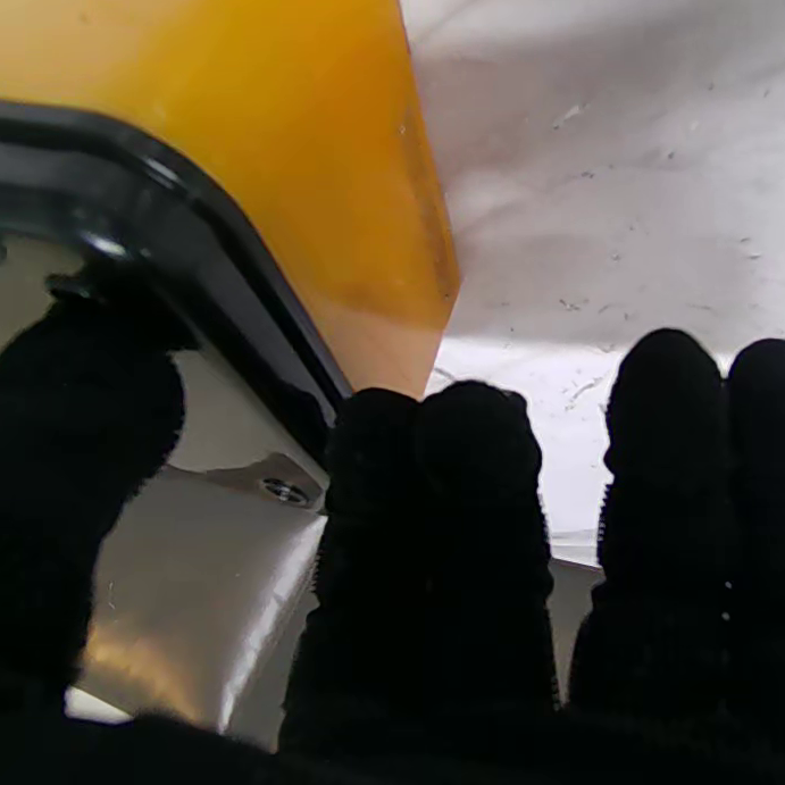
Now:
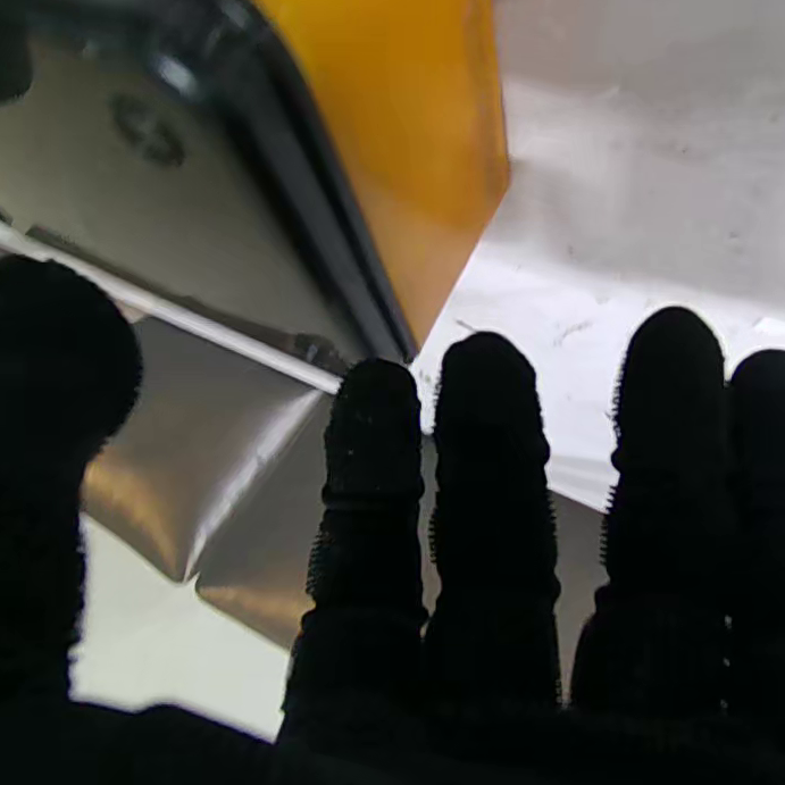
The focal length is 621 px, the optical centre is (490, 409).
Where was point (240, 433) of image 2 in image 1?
[253, 575]
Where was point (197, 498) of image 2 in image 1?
[217, 655]
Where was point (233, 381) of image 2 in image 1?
[238, 520]
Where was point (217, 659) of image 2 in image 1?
out of view
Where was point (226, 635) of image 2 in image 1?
out of view
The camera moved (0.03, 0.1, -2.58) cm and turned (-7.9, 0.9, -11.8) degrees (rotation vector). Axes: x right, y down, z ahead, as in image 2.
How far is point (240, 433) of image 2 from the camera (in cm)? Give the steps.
In image 1: (253, 575)
Lens distortion: small
With the camera's turn undone = (253, 575) rotated by (7.9, -0.9, 11.8) degrees = (227, 436)
Shift in x = 227 - 240 = -13 px
Pixels from centre = 227 - 490 = -263 px
Depth = (focal length * move right - pixels from centre * move ahead) / shift = (621 * 0.03 - (-263) * (-2.58)) / (-13) = (18.63 - 678.54) / (-13) = -659.91 / (-13) = 50.8 cm
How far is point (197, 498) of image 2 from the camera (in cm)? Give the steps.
In image 1: (217, 655)
Lens distortion: small
With the camera's turn undone = (217, 655) rotated by (7.9, -0.9, 11.8) degrees = (181, 503)
Shift in x = 181 - 197 = -16 px
Pixels from centre = 181 - 490 = -309 px
Depth = (focal length * move right - pixels from centre * move ahead) / shift = (621 * 0.03 - (-309) * (-2.58)) / (-16) = (18.63 - 797.22) / (-16) = -778.59 / (-16) = 48.7 cm
